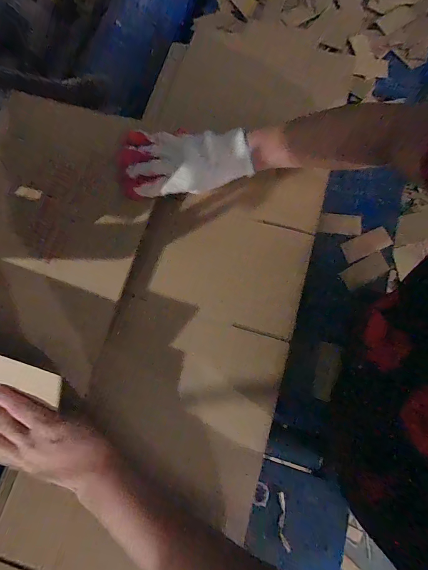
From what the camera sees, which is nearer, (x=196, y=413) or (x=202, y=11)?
(x=196, y=413)

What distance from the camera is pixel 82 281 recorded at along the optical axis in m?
0.391

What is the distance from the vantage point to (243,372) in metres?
0.390

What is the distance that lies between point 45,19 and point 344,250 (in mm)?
724

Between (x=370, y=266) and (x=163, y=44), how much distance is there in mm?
600

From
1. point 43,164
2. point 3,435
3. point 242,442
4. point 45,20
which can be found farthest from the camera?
point 45,20

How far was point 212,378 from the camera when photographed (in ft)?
1.269

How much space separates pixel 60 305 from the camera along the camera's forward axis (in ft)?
1.259

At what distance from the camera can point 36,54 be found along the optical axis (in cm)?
61.4

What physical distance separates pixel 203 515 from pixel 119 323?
0.771 feet

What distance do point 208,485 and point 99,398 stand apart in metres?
0.159

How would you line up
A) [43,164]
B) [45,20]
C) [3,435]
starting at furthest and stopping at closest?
[45,20], [43,164], [3,435]

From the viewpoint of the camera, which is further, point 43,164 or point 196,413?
point 43,164

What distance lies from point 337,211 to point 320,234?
51 mm

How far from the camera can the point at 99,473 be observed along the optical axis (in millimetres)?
307

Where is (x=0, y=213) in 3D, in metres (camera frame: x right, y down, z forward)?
(-0.299, -0.100, 0.421)

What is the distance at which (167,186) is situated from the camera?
1.292ft

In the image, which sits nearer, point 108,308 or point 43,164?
point 108,308

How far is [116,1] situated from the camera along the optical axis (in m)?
0.600

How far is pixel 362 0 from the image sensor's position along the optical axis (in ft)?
1.853

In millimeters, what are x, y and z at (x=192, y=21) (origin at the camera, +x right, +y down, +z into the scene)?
(-40, -506, 577)

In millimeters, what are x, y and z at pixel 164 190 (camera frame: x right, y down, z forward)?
(-65, -125, 397)

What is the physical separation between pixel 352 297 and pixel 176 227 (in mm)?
287
